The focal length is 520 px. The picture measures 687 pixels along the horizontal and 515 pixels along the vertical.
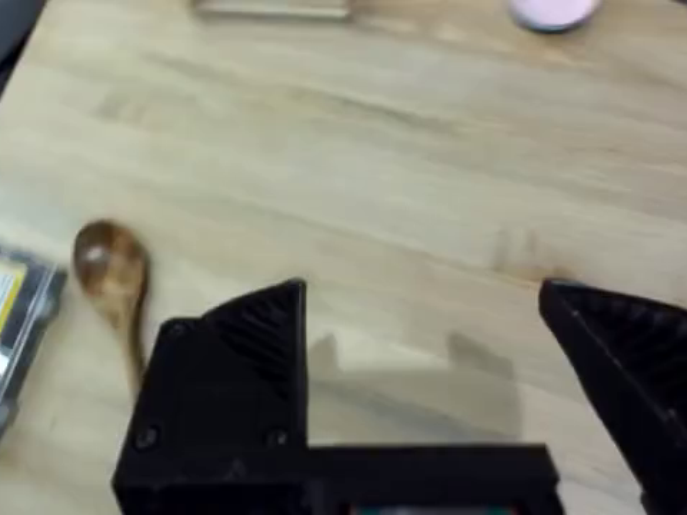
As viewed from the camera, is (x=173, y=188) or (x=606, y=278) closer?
(x=606, y=278)

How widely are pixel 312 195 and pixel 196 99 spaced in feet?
0.568

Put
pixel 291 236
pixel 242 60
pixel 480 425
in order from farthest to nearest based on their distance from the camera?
pixel 242 60 > pixel 291 236 > pixel 480 425

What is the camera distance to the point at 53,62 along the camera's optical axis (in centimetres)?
58.1

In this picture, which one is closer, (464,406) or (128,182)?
(464,406)

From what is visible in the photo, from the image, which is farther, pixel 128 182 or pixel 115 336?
pixel 128 182

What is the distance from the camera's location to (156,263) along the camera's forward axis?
0.507 m

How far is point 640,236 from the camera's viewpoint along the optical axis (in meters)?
0.500

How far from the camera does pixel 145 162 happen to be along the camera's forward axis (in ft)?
1.769

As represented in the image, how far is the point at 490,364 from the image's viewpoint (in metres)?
0.472

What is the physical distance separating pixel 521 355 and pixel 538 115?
242 mm

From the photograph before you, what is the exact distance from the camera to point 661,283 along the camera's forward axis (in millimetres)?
487

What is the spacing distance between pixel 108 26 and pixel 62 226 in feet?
0.817

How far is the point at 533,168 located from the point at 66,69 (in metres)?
0.519

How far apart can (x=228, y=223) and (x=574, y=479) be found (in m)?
0.383

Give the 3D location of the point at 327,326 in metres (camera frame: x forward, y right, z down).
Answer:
(0.486, -0.016, 0.065)

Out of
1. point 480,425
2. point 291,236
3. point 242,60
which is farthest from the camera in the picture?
point 242,60

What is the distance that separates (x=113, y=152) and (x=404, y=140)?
30.7 centimetres

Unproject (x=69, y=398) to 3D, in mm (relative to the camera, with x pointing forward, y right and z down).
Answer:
(474, -259, 133)

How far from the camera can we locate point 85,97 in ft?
1.853

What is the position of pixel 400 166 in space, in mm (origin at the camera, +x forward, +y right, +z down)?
(529, 56, -91)

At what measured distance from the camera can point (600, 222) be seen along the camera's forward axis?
505 millimetres

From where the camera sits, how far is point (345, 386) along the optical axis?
0.470 meters
